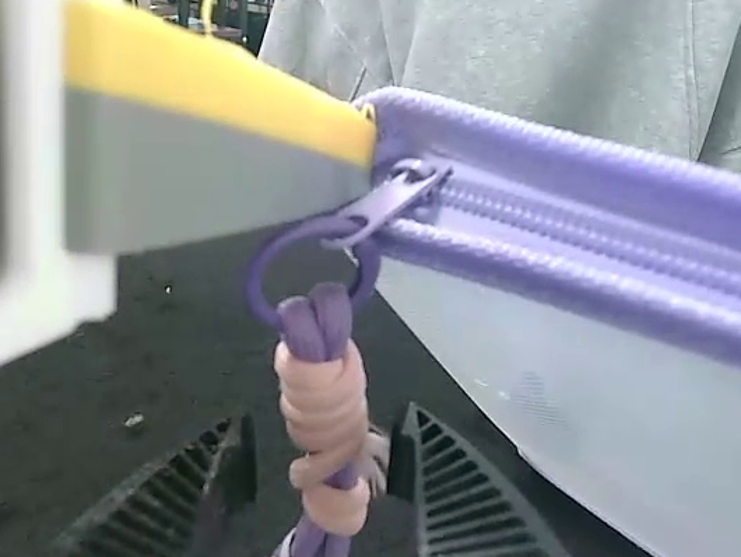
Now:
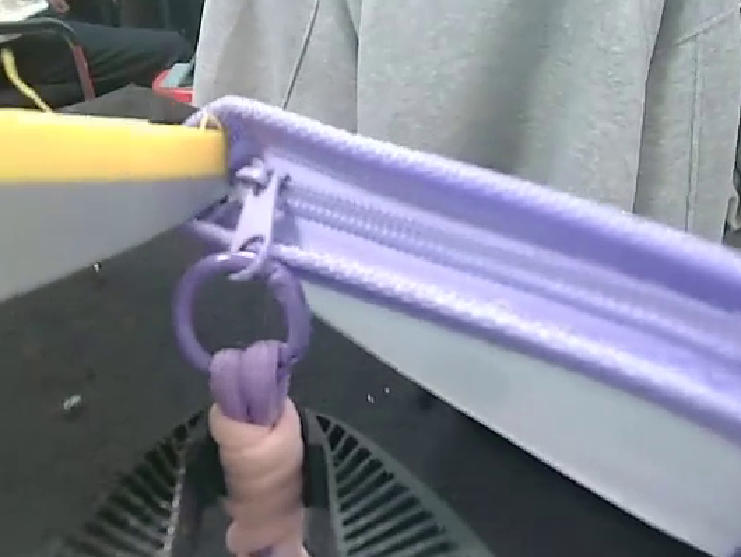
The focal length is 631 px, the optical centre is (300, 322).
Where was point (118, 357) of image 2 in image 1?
[182, 382]
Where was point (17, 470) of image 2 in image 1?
[73, 483]
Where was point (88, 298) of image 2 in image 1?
[157, 322]
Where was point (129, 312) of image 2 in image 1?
[196, 340]
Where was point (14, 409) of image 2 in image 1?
[76, 421]
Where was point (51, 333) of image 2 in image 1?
[118, 351]
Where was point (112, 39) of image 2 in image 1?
hidden
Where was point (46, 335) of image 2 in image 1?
[114, 352]
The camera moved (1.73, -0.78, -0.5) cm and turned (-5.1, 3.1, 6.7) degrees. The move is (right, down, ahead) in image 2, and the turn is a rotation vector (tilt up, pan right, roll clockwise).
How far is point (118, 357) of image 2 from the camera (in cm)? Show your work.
Same point in image 1: (182, 382)
Lens distortion: small
Corrected for the turn = (182, 382) rotated by (5.1, -3.1, -6.7) degrees = (152, 342)
Parallax in x = 152 - 118 = 34 px
Pixels from centre = 152 - 300 = -148 px
Depth = (focal length * move right - pixels from centre * move ahead) / parallax = (631 * 1.73 - (-148) * (-0.5)) / 34 = (1091.63 - 74) / 34 = 1017.63 / 34 = 29.9 cm
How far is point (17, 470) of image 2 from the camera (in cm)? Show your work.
Same point in image 1: (73, 483)
Lens distortion: small
Corrected for the turn = (73, 483) rotated by (5.1, -3.1, -6.7) degrees = (56, 454)
Parallax in x = 56 - 17 = 39 px
Pixels from centre = 56 - 300 = -244 px
Depth = (focal length * move right - pixels from centre * move ahead) / parallax = (631 * 1.73 - (-244) * (-0.5)) / 39 = (1091.63 - 122) / 39 = 969.63 / 39 = 24.9 cm
